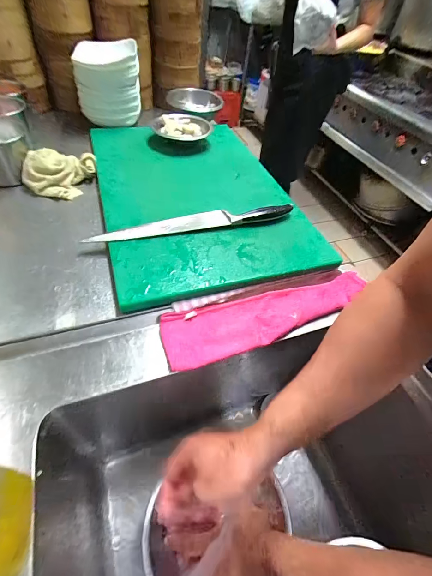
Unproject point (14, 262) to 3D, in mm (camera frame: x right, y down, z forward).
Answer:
(-318, -40, 445)

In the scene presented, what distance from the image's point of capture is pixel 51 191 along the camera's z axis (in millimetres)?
548

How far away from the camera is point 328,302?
46.3cm

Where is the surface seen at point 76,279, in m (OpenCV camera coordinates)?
(-0.214, -0.012, 0.432)

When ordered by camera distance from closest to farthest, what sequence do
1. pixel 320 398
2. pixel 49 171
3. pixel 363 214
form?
pixel 320 398
pixel 49 171
pixel 363 214

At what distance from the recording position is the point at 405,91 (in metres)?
1.559

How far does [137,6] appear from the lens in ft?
2.284

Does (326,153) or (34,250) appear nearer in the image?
(34,250)

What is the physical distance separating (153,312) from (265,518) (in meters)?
0.387

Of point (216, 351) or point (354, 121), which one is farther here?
point (354, 121)

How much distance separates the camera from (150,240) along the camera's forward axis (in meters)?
0.477

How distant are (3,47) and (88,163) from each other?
1.377 ft

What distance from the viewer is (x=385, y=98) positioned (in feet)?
4.978

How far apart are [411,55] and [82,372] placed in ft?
7.463

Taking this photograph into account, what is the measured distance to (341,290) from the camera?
18.70 inches

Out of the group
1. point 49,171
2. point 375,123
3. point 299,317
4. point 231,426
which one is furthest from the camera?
point 375,123

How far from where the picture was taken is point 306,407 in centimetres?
30.5

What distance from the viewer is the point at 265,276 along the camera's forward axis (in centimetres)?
45.4

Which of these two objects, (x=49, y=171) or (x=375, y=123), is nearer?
(x=49, y=171)

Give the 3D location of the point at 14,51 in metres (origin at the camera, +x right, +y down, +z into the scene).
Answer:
(-0.499, -0.583, 0.697)

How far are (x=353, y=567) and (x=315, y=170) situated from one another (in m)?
2.177

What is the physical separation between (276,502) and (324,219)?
1837 millimetres

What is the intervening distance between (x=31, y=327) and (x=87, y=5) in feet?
2.681
